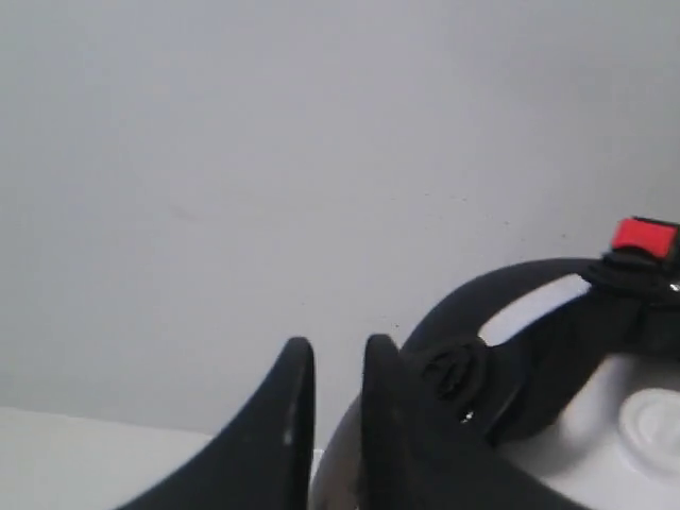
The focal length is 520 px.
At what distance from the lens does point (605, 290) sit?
246mm

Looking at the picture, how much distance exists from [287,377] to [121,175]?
2.363 ft

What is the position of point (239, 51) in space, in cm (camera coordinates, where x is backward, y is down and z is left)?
(-63.2, -21.9, 11.9)

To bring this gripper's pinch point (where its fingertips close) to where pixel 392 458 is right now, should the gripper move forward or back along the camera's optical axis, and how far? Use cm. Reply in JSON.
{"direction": "back", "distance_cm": 4.5}

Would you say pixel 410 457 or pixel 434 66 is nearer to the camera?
pixel 410 457

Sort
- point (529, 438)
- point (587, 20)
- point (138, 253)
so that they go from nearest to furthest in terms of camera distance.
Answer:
1. point (529, 438)
2. point (587, 20)
3. point (138, 253)

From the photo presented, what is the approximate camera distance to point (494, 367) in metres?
0.23

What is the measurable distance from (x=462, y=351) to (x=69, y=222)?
28.80 inches

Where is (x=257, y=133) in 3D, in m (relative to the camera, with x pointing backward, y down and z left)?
(-0.673, -0.129, 0.104)

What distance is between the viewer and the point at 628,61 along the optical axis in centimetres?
54.6

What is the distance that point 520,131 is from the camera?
615 mm

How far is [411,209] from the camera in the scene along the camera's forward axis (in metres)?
0.69

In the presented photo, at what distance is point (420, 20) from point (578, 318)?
1.442 ft

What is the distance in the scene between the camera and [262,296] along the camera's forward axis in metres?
0.80

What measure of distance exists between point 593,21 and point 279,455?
593 mm

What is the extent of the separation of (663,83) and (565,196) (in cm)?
15.7

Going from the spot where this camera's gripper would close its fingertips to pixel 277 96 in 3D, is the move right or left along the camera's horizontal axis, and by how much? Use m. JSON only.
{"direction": "left", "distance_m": 0.074}

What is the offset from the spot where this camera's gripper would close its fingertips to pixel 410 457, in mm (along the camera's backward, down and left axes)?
(50, -2, -10)

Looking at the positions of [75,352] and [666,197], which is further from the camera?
[75,352]

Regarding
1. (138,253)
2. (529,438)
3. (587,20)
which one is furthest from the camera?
(138,253)

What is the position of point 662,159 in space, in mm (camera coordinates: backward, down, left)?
(-595, -83, -365)

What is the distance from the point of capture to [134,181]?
0.74m

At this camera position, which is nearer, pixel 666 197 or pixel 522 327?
pixel 522 327

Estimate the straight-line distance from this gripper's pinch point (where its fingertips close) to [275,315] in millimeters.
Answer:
706

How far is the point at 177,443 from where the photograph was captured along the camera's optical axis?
988 millimetres

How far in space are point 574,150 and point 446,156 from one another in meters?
0.14

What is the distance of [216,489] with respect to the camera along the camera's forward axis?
0.06m
